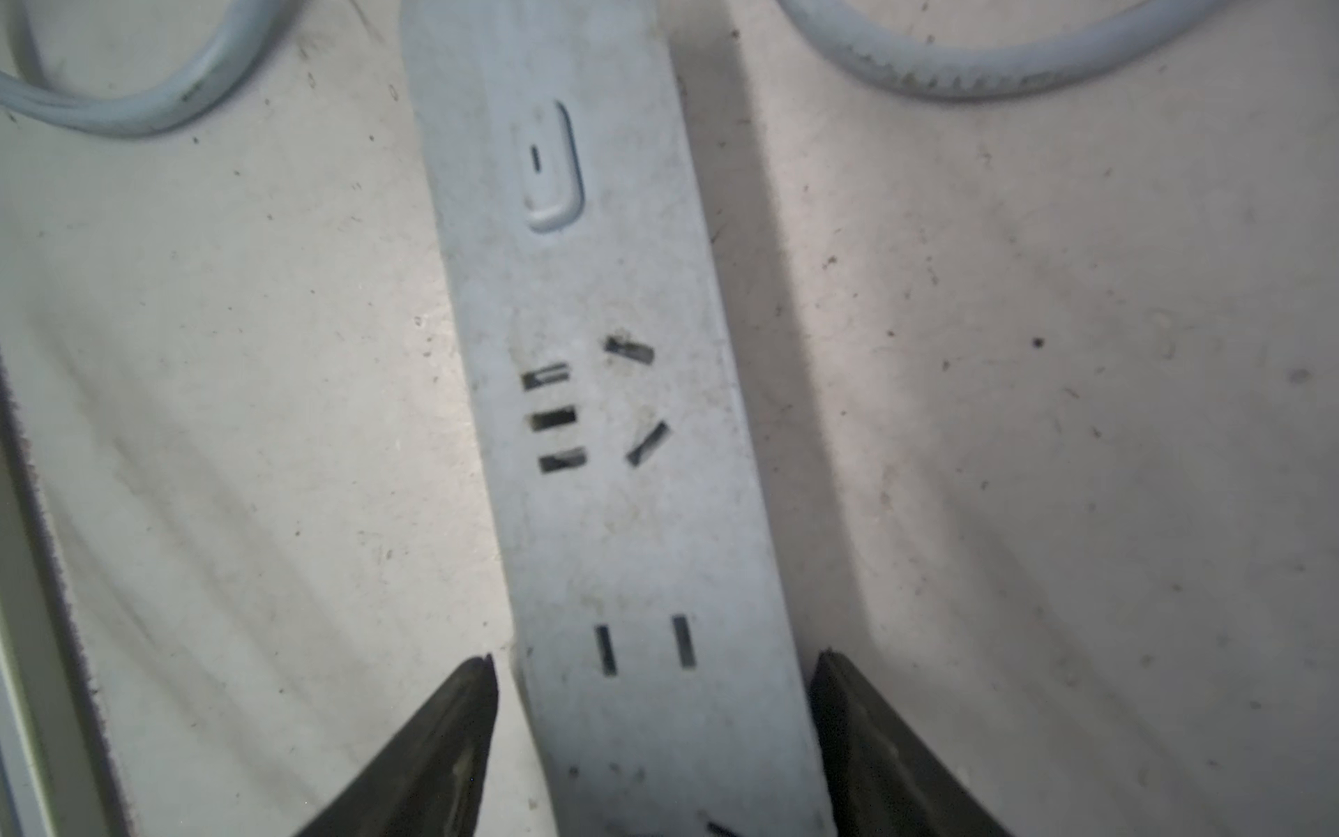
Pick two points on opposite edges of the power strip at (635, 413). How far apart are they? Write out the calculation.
Physical span: about 4.4 cm
Edge pixels: (481, 447), (739, 391)
Apparent span = sqrt((739 - 481)^2 + (447 - 391)^2) = 264 px
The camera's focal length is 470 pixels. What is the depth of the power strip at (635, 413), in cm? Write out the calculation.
Depth = focal length * physical span / apparent span = 470 * 4.4 / 264 = 7.8 cm
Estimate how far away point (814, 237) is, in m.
0.10
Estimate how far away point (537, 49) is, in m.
0.08
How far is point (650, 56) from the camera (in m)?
0.07
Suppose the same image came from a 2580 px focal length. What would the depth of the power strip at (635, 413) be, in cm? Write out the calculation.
Depth = focal length * physical span / apparent span = 2580 * 4.4 / 264 = 43.0 cm
